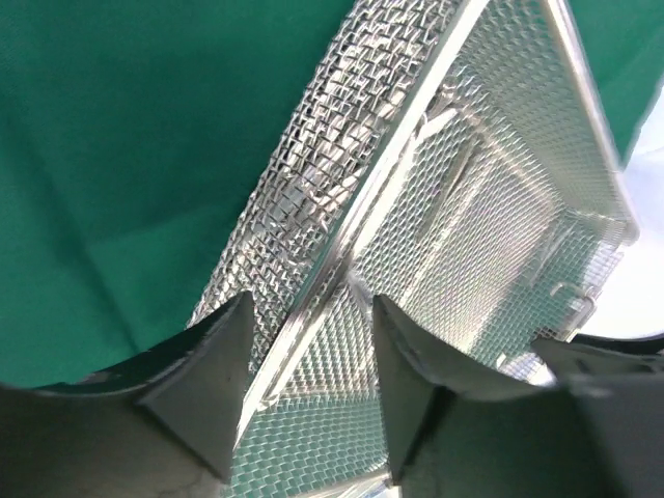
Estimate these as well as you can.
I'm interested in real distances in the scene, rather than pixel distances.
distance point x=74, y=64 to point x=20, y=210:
5.0 cm
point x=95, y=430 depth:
4.9 cm
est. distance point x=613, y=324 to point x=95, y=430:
74.3 cm
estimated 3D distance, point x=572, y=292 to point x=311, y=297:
33.7 cm
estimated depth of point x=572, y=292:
38.1 cm
